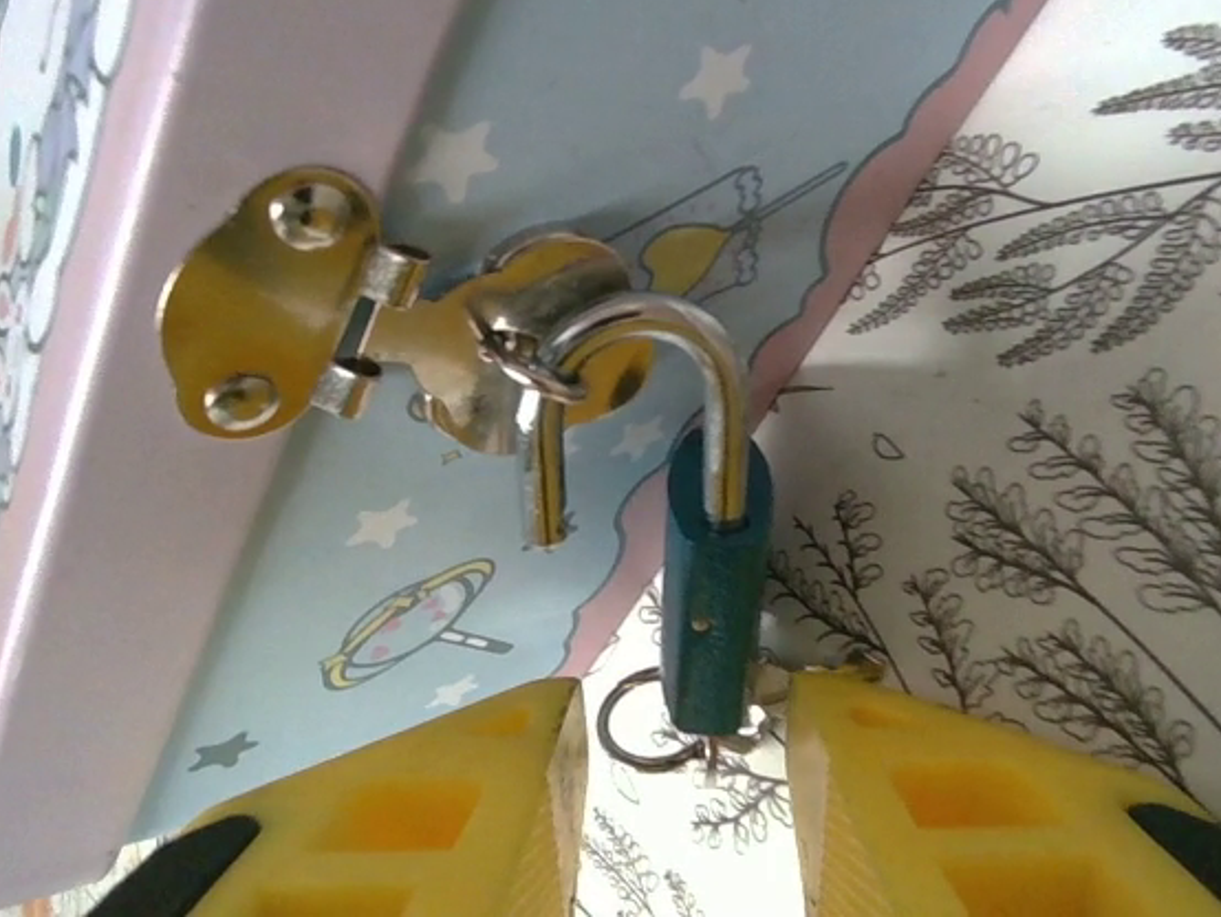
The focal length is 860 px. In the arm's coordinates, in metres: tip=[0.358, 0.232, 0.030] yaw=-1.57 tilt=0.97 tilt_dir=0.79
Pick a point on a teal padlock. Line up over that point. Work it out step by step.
Teal padlock: at (715, 587)
Where the gripper would land: (708, 711)
Gap right in the picture ~ 0.008 m
Gap up in the picture ~ 0.013 m
Picture right, in the arm's axes = (cos(yaw), sin(yaw)) = (cos(-1.57), sin(-1.57)) = (0.001, -1.000)
Picture up, in the arm's axes = (-sin(yaw), cos(yaw)) = (1.000, 0.001)
Move = gap right * picture right + gap up * picture up = 0.008 * (0.001, -1.000) + 0.013 * (1.000, 0.001) = (0.013, -0.008) m
Goal = tip + move = (0.358, 0.232) + (0.013, -0.008) = (0.371, 0.224) m
Distance to move = sqrt(0.013**2 + (-0.008)**2) = 0.015 m
Lined up to begin with (within 0.02 m)? 0.015 < 0.02, so yes
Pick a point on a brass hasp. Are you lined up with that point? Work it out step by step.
Brass hasp: at (384, 311)
Where the gripper would land: (708, 711)
Gap right in the picture ~ 0.005 m (measured parallel to the ground, though from here the point appears left of the landing spot)
Gap up in the picture ~ 0.037 m
Picture right, in the arm's axes = (cos(yaw), sin(yaw)) = (cos(-1.57), sin(-1.57)) = (0.001, -1.000)
Picture up, in the arm's axes = (-sin(yaw), cos(yaw)) = (1.000, 0.001)
Move = gap right * picture right + gap up * picture up = 0.005 * (0.001, -1.000) + 0.037 * (1.000, 0.001) = (0.037, -0.005) m
Goal = tip + move = (0.358, 0.232) + (0.037, -0.005) = (0.395, 0.227) m
Distance to move = sqrt(0.037**2 + (-0.005)**2) = 0.037 m
Lined up (within 0.02 m)? 0.037 >= 0.02, so no
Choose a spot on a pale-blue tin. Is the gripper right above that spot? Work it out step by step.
Pale-blue tin: at (847, 102)
Where the gripper would land: (708, 711)
Gap right in the picture ~ 0.026 m
Gap up in the picture ~ 0.060 m
Picture right, in the arm's axes = (cos(yaw), sin(yaw)) = (cos(-1.57), sin(-1.57)) = (0.001, -1.000)
Picture up, in the arm's axes = (-sin(yaw), cos(yaw)) = (1.000, 0.001)
Move = gap right * picture right + gap up * picture up = 0.026 * (0.001, -1.000) + 0.060 * (1.000, 0.001) = (0.060, -0.026) m
Goal = tip + move = (0.358, 0.232) + (0.060, -0.026) = (0.418, 0.206) m
Distance to move = sqrt(0.060**2 + (-0.026)**2) = 0.065 m
Lined up (within 0.02 m)? 0.065 >= 0.02, so no
